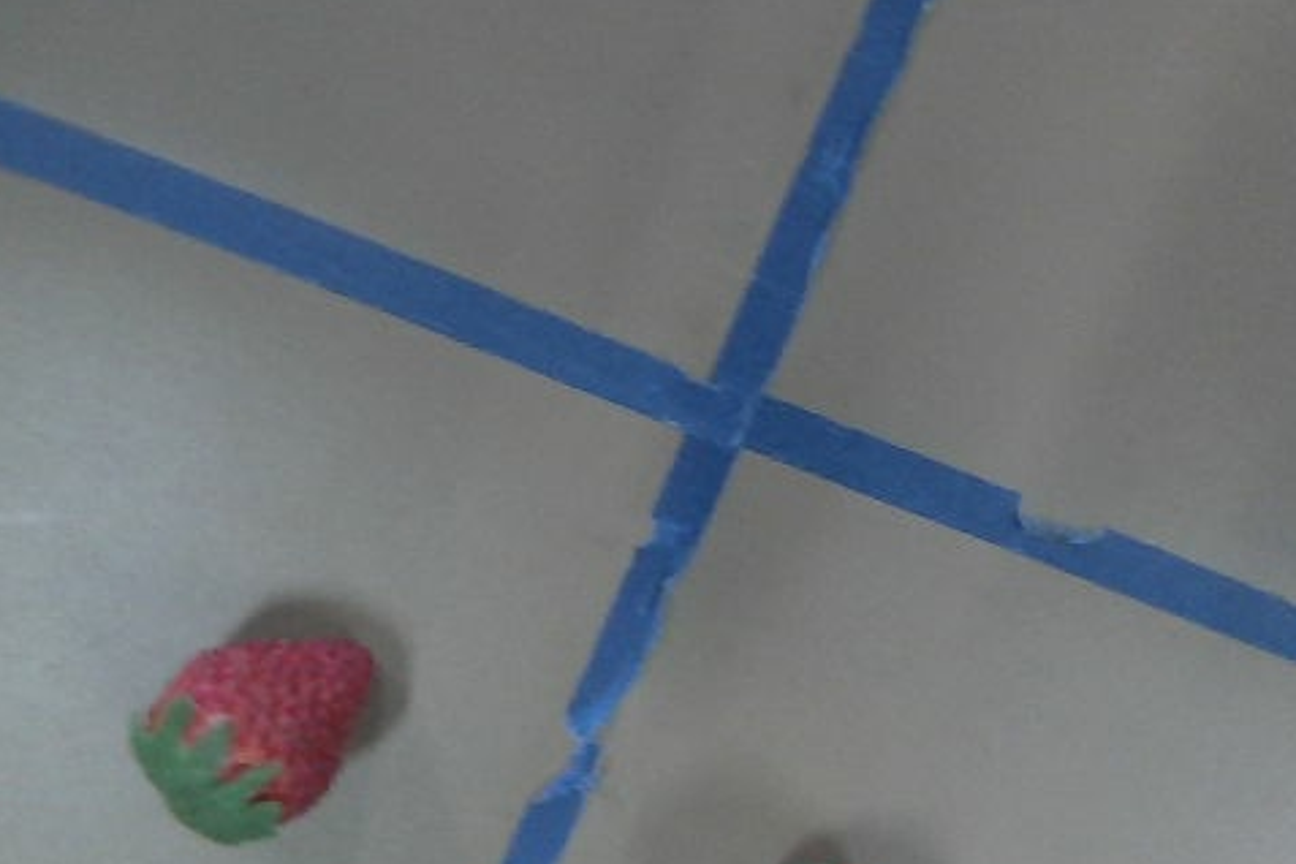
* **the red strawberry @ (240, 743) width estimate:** 3.8 cm
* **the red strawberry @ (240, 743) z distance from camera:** 19.3 cm
